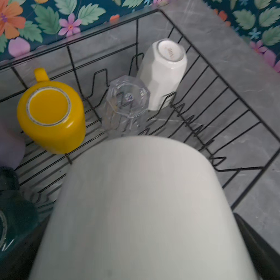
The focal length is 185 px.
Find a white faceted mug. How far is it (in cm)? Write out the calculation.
Position in the image: (164, 72)
Endpoints: (140, 64), (178, 84)
Apparent size = √((178 - 140)² + (84 - 64)²) = 43 px
Actual size ≈ 7.2 cm
Distance = focal length · actual size / apparent size = 185 · 7.2 / 43 = 31.0 cm
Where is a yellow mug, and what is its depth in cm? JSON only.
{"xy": [52, 115], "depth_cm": 23.2}
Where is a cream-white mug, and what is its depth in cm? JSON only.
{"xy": [143, 209], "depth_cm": 5.7}
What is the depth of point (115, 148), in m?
0.08
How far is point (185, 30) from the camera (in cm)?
53.8
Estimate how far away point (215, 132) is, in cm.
42.0
